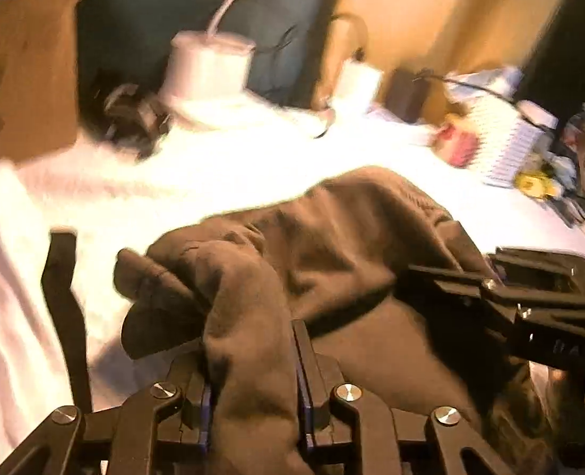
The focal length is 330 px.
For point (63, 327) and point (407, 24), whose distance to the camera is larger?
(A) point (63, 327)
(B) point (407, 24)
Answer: B
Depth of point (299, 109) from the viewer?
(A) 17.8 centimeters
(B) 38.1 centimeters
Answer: B
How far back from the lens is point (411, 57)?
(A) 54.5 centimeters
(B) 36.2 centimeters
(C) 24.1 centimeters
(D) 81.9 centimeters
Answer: B
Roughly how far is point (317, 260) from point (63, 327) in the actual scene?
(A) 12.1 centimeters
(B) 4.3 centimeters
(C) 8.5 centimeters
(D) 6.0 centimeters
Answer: A
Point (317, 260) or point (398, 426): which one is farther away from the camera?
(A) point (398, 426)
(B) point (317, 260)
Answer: B
